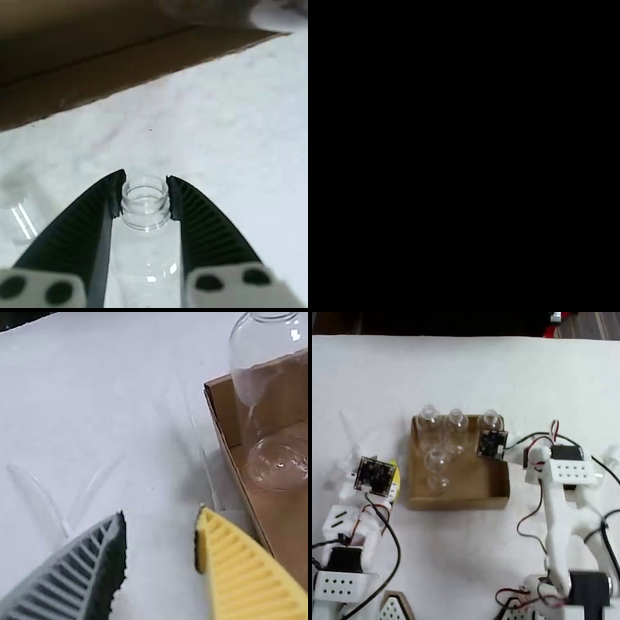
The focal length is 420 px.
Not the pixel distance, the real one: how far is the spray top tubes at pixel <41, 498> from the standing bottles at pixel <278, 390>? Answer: 16.6 centimeters
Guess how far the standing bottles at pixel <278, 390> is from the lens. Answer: 18.6 centimeters
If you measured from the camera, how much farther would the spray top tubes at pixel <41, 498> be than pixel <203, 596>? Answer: 6.8 centimeters
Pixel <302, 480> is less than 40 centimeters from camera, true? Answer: Yes
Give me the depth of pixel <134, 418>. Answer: 29.9 centimeters
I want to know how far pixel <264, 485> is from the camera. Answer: 23.2 centimeters
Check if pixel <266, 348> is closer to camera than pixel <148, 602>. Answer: Yes
